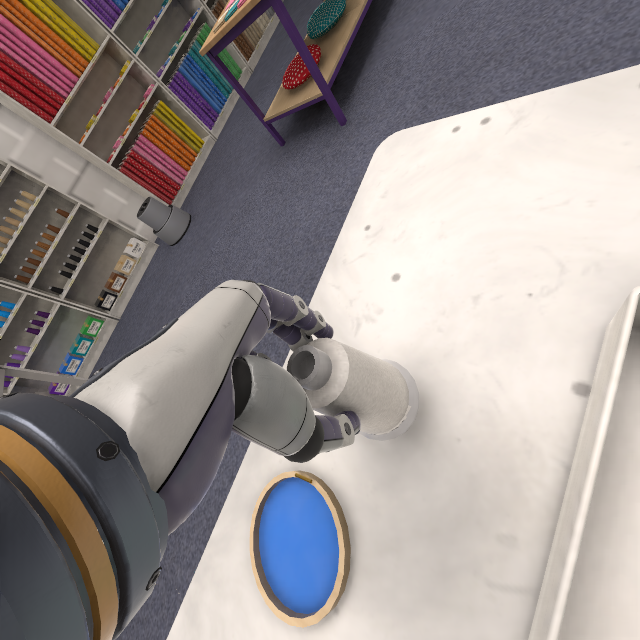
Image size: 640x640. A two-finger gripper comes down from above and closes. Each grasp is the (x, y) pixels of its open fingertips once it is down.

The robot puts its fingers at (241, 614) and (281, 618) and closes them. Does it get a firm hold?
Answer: No

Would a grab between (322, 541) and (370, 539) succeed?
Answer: Yes

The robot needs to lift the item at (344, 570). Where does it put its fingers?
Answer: [[309, 595], [318, 638]]

